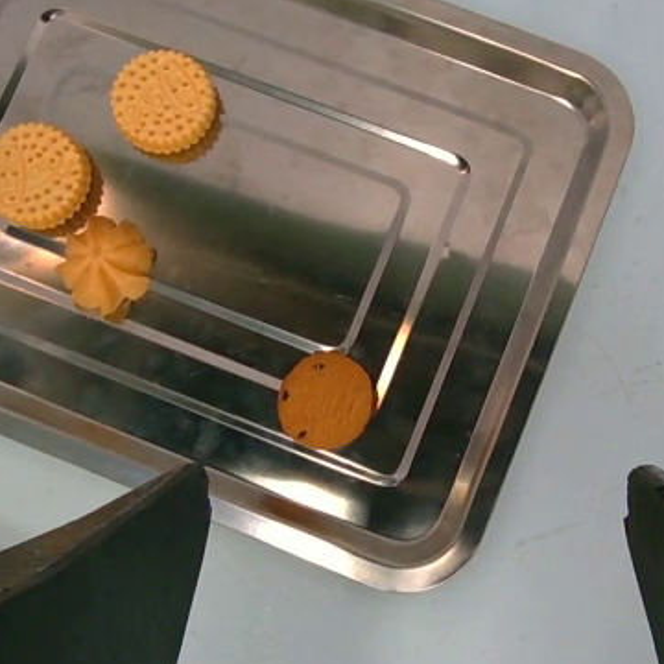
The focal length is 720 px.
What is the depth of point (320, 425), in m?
0.32
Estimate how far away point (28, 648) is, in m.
0.08
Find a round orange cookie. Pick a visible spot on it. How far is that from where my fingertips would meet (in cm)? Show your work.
Where the fingertips would meet: at (413, 481), depth ≈ 14.9 cm
Round orange cookie: at (327, 393), depth ≈ 31.6 cm
Forward = object depth - fingertip depth = 31.6 - 14.9 = 16.7 cm
Right of the fingertips ≈ -3.9 cm
Down from the fingertips ≈ -1.9 cm
Straight-line distance = √(forward² + right² + down²) = √(16.7² + (-3.9)² + (-1.9)²) = 17.3 cm
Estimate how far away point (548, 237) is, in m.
0.33
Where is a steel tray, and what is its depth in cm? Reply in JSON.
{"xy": [397, 200], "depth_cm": 33.3}
